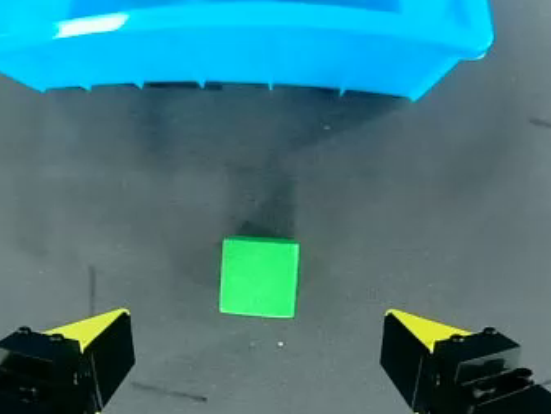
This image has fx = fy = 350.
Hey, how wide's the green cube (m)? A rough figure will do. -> Approximately 0.03 m.
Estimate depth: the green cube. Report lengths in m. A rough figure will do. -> Approximately 0.13 m.
